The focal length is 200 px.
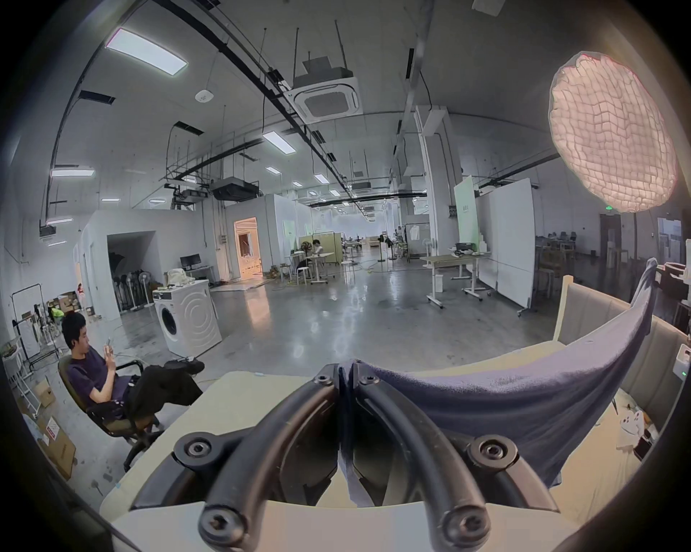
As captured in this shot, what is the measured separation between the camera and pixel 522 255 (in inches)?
83.48

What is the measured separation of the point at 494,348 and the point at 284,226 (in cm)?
672.2

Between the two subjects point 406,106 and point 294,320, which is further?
point 406,106

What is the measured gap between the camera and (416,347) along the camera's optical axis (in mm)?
1939

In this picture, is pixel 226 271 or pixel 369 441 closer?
pixel 369 441

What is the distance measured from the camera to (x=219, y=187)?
5.188 m

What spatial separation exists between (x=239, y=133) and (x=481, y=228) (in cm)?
603.9

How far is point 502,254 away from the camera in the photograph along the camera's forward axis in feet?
8.801

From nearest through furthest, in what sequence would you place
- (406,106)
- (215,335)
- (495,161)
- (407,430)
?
(407,430) < (215,335) < (406,106) < (495,161)

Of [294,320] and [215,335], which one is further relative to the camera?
[294,320]

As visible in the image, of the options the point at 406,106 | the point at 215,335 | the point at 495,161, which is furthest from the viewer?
the point at 495,161

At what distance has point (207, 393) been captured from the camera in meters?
0.776

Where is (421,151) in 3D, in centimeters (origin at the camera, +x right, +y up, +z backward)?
(229.4, 378.0, -517.4)

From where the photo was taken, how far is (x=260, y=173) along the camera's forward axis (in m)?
6.335

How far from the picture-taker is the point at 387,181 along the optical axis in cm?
726.6

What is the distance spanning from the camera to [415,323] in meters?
2.489

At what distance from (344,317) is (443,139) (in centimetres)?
566.6

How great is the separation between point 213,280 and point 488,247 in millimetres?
7860

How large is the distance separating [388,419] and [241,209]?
781.1 cm

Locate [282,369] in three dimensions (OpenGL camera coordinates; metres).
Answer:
(-0.616, -0.905, -1.803)

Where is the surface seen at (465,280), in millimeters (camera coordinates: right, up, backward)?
(2620, -69, -3996)

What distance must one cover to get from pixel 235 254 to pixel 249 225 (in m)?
1.144

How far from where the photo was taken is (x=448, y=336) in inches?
79.51
